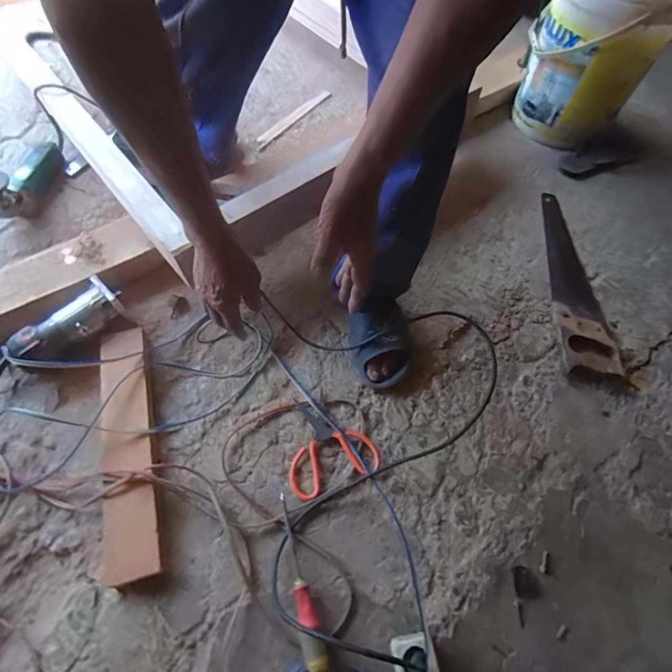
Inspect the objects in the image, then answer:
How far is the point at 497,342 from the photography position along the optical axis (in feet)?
2.724

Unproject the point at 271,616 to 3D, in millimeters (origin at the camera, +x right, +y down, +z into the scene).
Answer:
(-97, 417, 598)

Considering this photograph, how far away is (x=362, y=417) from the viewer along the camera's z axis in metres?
0.749

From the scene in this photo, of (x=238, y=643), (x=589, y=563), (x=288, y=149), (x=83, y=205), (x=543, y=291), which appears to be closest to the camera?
(x=238, y=643)

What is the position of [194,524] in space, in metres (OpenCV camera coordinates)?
(-0.232, 0.309, 0.659)

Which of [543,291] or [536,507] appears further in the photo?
[543,291]

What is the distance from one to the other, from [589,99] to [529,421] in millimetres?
876

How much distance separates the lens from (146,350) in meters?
0.818

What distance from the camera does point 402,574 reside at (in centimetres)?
62.0

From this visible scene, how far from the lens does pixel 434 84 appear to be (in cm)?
35.5

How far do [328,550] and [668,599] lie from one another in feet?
1.758

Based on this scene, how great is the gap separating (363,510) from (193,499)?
28.3 centimetres

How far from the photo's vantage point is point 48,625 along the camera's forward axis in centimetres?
58.8

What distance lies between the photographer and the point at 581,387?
776 millimetres

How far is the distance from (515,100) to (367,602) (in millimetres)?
1269

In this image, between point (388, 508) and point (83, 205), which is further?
point (83, 205)

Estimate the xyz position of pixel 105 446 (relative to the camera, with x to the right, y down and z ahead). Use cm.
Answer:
(-39.6, 19.1, 69.2)

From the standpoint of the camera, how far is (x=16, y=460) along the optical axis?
0.704 metres

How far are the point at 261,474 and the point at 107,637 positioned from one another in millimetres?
300

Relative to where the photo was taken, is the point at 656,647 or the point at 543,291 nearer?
the point at 656,647

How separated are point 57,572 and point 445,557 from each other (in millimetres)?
606

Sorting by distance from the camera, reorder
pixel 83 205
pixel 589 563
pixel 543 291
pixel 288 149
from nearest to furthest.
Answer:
pixel 589 563
pixel 543 291
pixel 83 205
pixel 288 149

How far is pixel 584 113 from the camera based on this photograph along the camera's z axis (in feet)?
3.476
